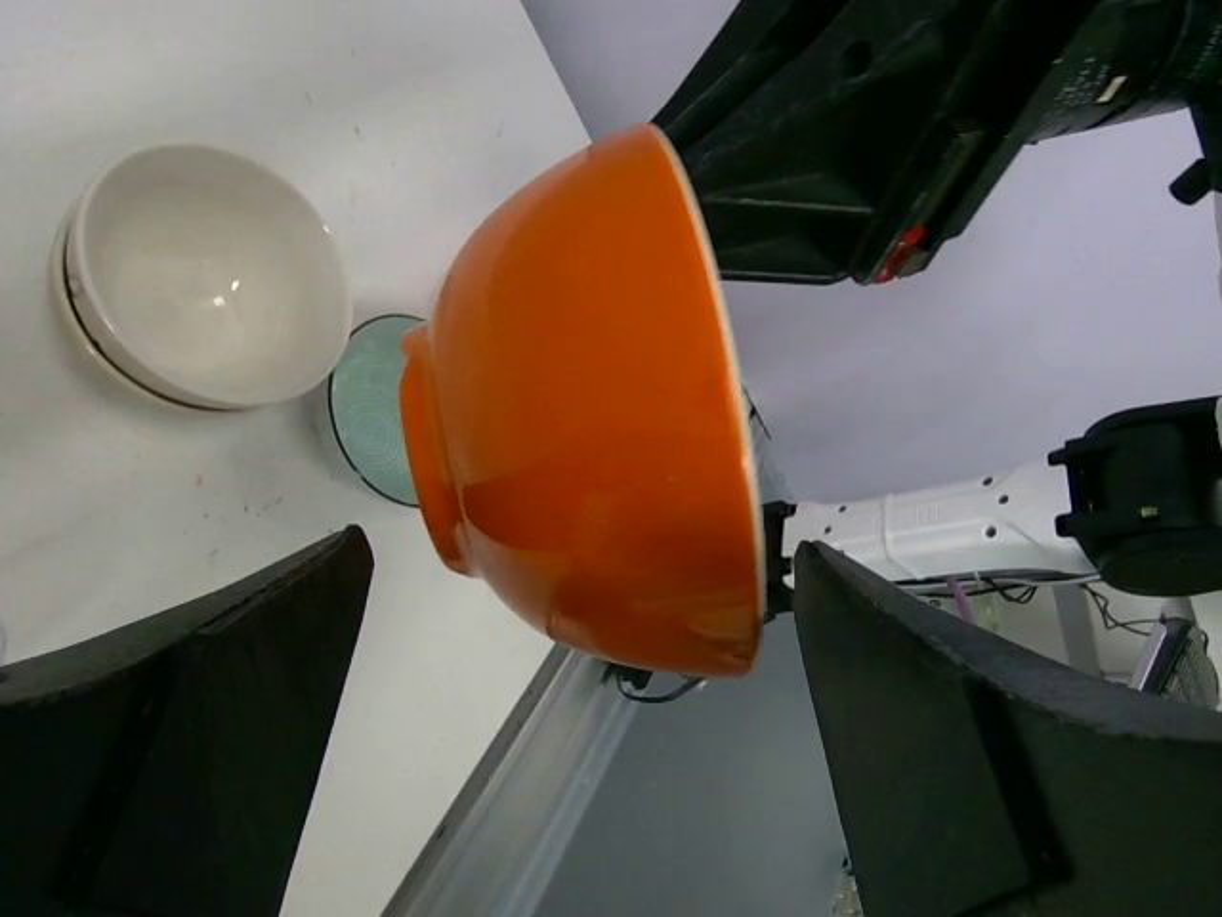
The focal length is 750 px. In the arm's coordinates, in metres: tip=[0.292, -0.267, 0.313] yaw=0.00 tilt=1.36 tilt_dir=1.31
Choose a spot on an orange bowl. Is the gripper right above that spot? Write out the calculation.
Orange bowl: at (575, 411)
Spot straight below the gripper: (84, 647)
Offset right in the picture ~ -0.031 m, after correcting for the viewing angle (in raw pixels, the point is right of the landing spot)
Offset up in the picture ~ 0.012 m
Picture right, in the arm's axes = (cos(yaw), sin(yaw)) = (cos(0.00), sin(0.00)) = (1.000, 0.000)
Picture up, in the arm's axes = (-sin(yaw), cos(yaw)) = (0.000, 1.000)
Move = offset right * picture right + offset up * picture up = -0.031 * (1.000, 0.000) + 0.012 * (0.000, 1.000) = (-0.031, 0.012) m
Goal = tip + move = (0.292, -0.267) + (-0.031, 0.012) = (0.261, -0.255) m
Distance to move = sqrt((-0.031)**2 + 0.012**2) = 0.033 m
Lined up (within 0.02 m)? 0.033 >= 0.02, so no
